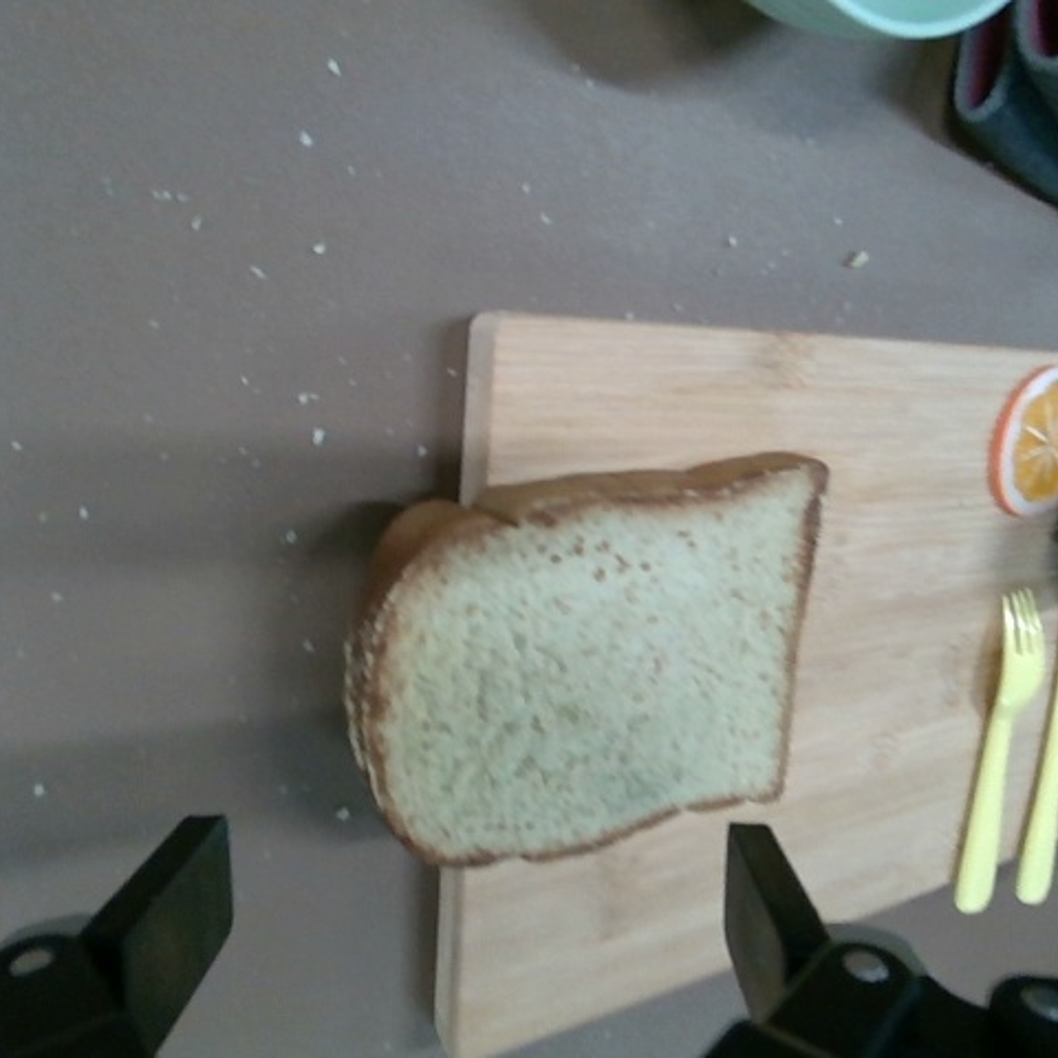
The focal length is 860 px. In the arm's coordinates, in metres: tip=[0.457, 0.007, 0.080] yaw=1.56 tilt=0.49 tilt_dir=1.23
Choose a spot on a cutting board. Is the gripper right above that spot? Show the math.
Cutting board: at (547, 946)
Spot straight below the gripper: (395, 724)
Gap right in the picture ≈ 0.053 m
Gap up in the picture ≈ -0.104 m
Picture right, in the arm's axes = (cos(yaw), sin(yaw)) = (cos(1.56), sin(1.56)) = (0.011, 1.000)
Picture up, in the arm's axes = (-sin(yaw), cos(yaw)) = (-1.000, 0.011)
Move = gap right × picture right + gap up × picture up = 0.053 × (0.011, 1.000) + (-0.104) × (-1.000, 0.011) = (0.105, 0.052) m
Goal = tip + move = (0.457, 0.007) + (0.105, 0.052) = (0.562, 0.059) m
Length of the move = √(0.105² + 0.052²) = 0.117 m
Lined up (within 0.02 m)? 0.117 ≥ 0.02, so no
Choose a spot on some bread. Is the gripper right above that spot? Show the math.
Bread: at (571, 655)
Spot straight below the gripper: (395, 724)
Gap right in the picture ≈ 0.050 m
Gap up in the picture ≈ 0.009 m
Picture right, in the arm's axes = (cos(yaw), sin(yaw)) = (cos(1.56), sin(1.56)) = (0.011, 1.000)
Picture up, in the arm's axes = (-sin(yaw), cos(yaw)) = (-1.000, 0.011)
Move = gap right × picture right + gap up × picture up = 0.050 × (0.011, 1.000) + 0.009 × (-1.000, 0.011) = (-0.008, 0.050) m
Goal = tip + move = (0.457, 0.007) + (-0.008, 0.050) = (0.449, 0.057) m
Length of the move = √((-0.008)² + 0.050²) = 0.051 m
Lined up (within 0.02 m)? 0.051 ≥ 0.02, so no
